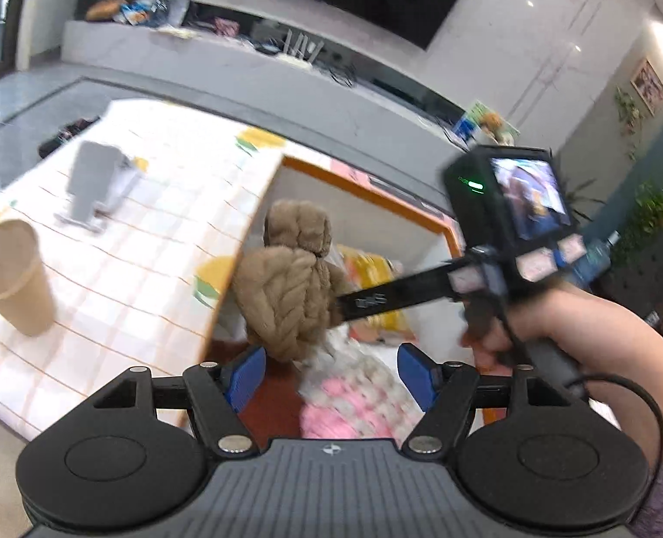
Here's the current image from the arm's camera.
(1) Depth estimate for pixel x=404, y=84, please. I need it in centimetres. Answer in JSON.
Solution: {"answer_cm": 159.3}
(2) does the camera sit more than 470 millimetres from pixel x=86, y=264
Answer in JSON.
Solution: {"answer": false}
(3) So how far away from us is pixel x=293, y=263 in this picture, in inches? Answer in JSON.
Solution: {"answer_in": 8.8}
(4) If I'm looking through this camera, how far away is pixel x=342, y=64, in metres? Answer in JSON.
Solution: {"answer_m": 1.542}
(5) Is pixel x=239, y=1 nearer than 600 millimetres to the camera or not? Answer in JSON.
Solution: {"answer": false}
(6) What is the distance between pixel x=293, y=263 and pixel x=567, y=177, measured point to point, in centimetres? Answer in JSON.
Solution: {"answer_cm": 241.5}
